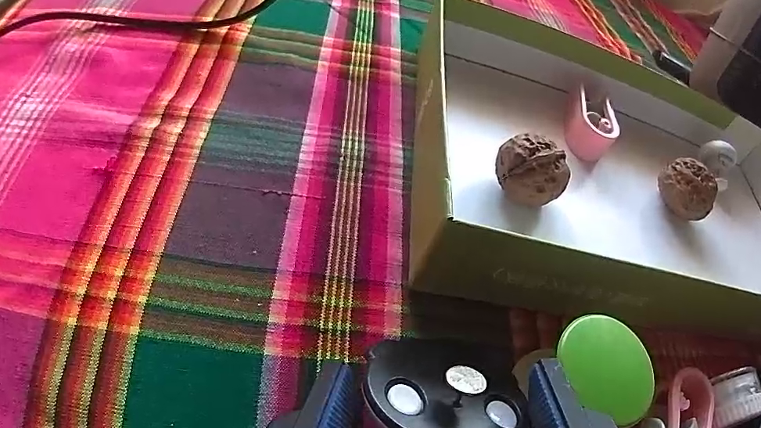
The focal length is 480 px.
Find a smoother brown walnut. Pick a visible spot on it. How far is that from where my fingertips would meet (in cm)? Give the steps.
Where the fingertips would meet: pixel (438, 374), depth ≈ 13.1 cm
Smoother brown walnut: pixel (533, 174), depth ≈ 17.2 cm
Ahead = object depth - fingertip depth = 17.2 - 13.1 = 4.1 cm
Right of the fingertips ≈ 3.4 cm
Down from the fingertips ≈ -6.2 cm
Distance = √(ahead² + right² + down²) = √(4.1² + 3.4² + (-6.2)²) = 8.2 cm
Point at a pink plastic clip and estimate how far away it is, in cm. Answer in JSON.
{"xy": [589, 131], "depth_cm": 21.1}
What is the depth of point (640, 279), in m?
0.143
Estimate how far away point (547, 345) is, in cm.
15.5
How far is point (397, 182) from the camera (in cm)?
17.5
